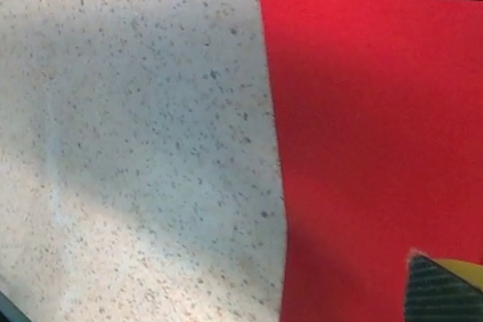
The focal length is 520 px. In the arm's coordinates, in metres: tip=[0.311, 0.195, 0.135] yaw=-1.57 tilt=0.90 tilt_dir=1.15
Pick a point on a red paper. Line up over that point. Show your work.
Red paper: pixel (455, 29)
Going straight down, the gripper lands at: (459, 163)
Gap right in the picture: about -0.003 m
Gap up in the picture: about 0.043 m
Picture right, in the arm's axes = (cos(yaw), sin(yaw)) = (cos(-1.57), sin(-1.57)) = (0.001, -1.000)
Picture up, in the arm's axes = (-sin(yaw), cos(yaw)) = (1.000, 0.001)
Move = gap right * picture right + gap up * picture up = -0.003 * (0.001, -1.000) + 0.043 * (1.000, 0.001) = (0.043, 0.003) m
Goal = tip + move = (0.311, 0.195) + (0.043, 0.003) = (0.354, 0.198) m
Distance to move = sqrt(0.043^2 + 0.003^2) = 0.043 m
Lined up to begin with (within 0.02 m)? 0.043 >= 0.02, so no
